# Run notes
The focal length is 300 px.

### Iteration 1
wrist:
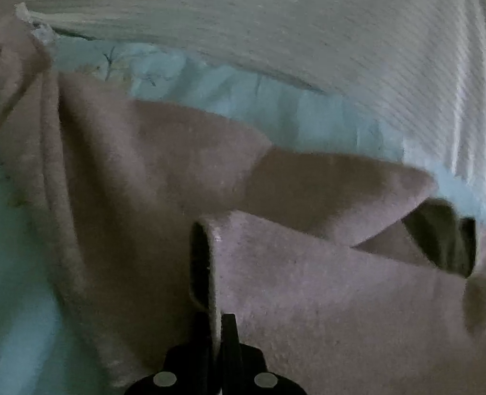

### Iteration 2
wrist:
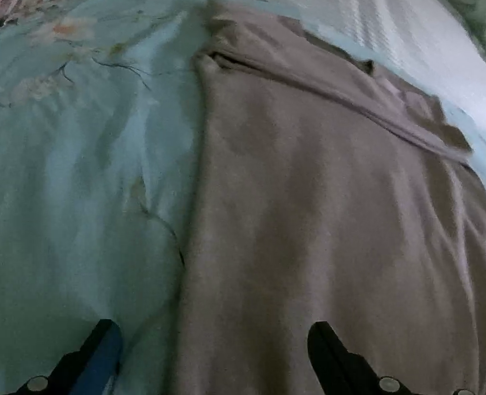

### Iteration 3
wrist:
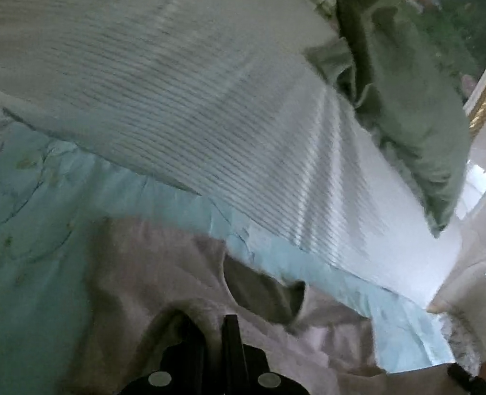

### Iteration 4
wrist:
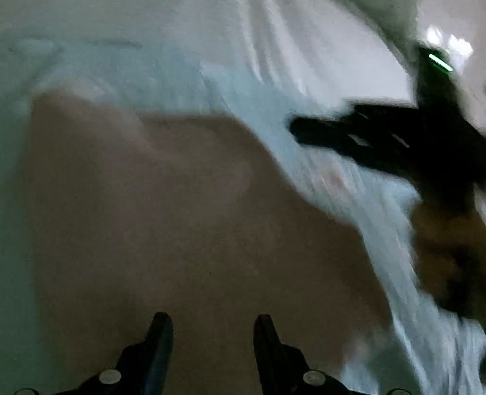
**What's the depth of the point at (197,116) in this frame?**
12.7 in.

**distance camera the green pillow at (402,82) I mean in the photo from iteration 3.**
17.3 in.

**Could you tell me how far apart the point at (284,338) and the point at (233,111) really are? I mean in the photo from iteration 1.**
7.8 in.

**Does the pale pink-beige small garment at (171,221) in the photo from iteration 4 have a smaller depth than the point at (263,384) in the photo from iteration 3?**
No.

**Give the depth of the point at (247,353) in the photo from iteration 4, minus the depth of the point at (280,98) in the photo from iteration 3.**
-10.5 in.

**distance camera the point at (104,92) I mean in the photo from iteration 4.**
13.7 in.

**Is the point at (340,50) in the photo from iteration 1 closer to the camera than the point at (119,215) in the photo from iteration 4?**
No.

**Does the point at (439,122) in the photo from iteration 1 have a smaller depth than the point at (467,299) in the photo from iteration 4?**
No.

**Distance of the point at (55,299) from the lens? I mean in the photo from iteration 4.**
5.2 in.

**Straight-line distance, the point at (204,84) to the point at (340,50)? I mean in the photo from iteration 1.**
5.5 in.

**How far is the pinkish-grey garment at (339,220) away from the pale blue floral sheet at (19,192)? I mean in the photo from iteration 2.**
8.0 in.

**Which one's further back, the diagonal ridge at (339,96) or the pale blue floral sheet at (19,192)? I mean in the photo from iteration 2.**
The diagonal ridge.

